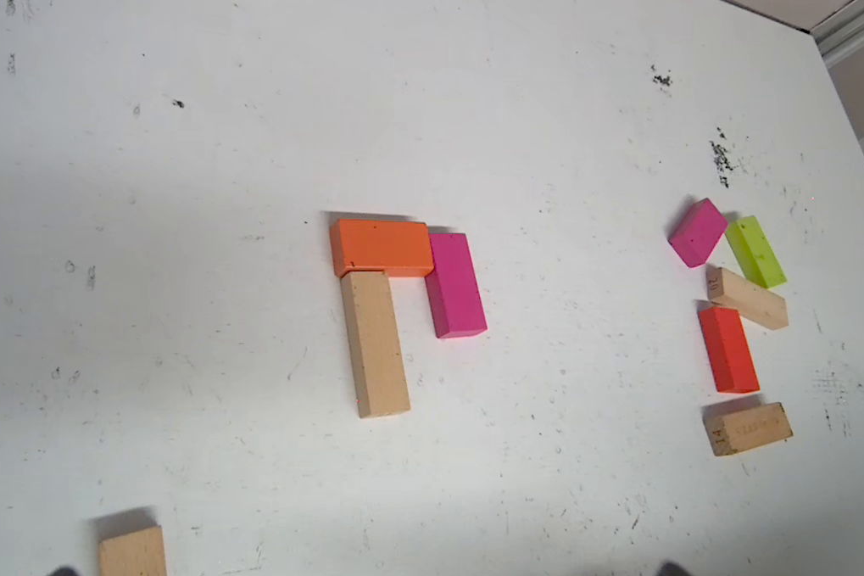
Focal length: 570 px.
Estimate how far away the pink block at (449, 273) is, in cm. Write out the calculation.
Physical size ≈ 6.1 cm
Endpoints: (442, 233), (462, 336)
Size in the image = √((462 − 442)² + (336 − 233)²) = 105 px
Depth = focal length × physical size ÷ size in the image = 570 × 6.1 ÷ 105 = 33.1 cm
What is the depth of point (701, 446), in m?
0.41
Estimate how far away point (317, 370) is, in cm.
30.9
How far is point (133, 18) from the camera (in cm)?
33.7
